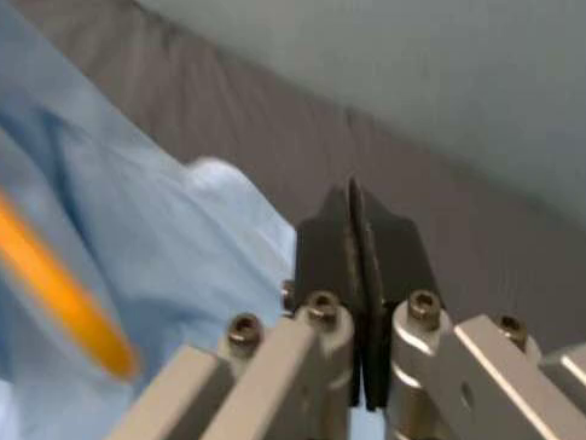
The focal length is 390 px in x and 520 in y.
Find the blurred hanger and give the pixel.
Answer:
(36, 259)

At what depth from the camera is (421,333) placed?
0.086 m

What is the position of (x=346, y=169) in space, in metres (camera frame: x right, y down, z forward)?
(0.072, -0.051, 0.526)

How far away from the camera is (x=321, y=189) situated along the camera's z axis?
20.23 inches

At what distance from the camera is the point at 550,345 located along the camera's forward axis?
0.384m

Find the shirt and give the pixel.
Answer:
[109,249]

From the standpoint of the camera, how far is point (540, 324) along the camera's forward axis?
397 mm

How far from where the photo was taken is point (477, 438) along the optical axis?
72 mm

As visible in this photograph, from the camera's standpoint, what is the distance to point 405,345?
8.6 cm

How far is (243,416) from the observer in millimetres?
63

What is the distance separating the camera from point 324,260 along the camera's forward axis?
0.347 ft

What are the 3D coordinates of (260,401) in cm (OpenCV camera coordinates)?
(-0.5, 2.3, 6.5)
